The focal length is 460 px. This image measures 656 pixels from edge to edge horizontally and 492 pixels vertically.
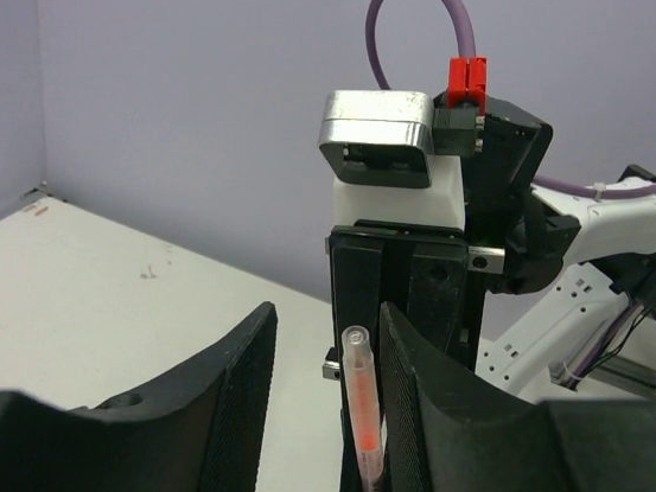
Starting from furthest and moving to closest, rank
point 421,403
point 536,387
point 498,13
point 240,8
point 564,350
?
point 536,387
point 240,8
point 498,13
point 564,350
point 421,403

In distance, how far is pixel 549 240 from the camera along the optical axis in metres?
0.30

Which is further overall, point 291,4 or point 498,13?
point 291,4

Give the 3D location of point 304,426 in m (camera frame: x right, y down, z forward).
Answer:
(-0.031, 0.236, 0.599)

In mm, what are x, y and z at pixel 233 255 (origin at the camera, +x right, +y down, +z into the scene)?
(-177, 18, 878)

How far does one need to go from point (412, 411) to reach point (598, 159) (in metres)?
0.69

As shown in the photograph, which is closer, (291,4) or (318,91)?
(291,4)

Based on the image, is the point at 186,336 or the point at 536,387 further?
the point at 536,387

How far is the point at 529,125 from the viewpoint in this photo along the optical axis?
0.24 metres

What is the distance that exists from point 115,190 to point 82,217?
7.9 cm

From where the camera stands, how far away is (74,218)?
81.6 centimetres

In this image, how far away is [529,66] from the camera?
60.9 centimetres

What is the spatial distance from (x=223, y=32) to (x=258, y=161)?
19.8 cm

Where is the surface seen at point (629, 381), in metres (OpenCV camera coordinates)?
(0.582, 0.261, 0.854)

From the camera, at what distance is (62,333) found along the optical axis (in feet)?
2.02

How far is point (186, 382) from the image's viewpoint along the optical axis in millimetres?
84

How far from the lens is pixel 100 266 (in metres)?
0.74

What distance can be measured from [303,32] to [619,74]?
0.43m

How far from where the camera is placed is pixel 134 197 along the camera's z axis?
2.848ft

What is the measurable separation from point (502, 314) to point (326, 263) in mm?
327

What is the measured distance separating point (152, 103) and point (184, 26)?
13.9 cm

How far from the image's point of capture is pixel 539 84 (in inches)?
24.21

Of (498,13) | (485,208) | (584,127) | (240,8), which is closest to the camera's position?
(485,208)
